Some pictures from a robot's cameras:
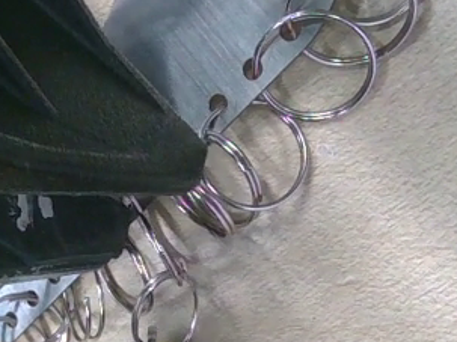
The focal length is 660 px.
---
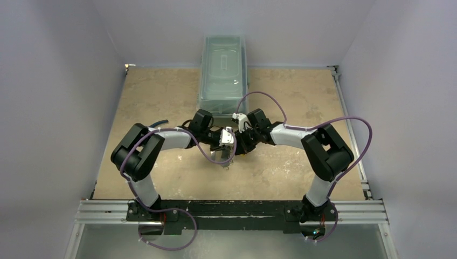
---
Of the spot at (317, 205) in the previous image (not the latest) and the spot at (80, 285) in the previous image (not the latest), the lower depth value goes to the spot at (317, 205) in the previous image (not the latest).
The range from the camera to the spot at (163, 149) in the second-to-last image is 111 mm.
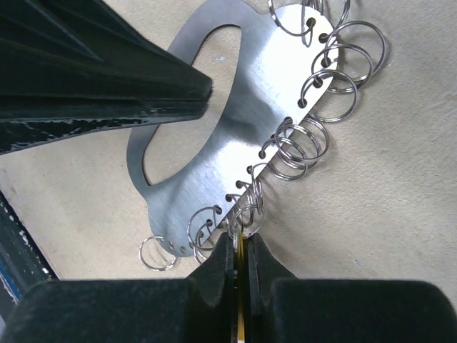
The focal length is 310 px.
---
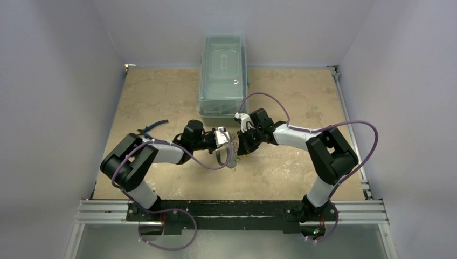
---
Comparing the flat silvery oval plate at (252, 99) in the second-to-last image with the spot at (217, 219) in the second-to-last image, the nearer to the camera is the flat silvery oval plate at (252, 99) in the second-to-last image.
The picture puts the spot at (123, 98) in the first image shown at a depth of 111 mm.
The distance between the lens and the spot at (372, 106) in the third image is 123 mm.
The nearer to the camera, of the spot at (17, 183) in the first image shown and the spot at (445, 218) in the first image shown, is the spot at (17, 183) in the first image shown.
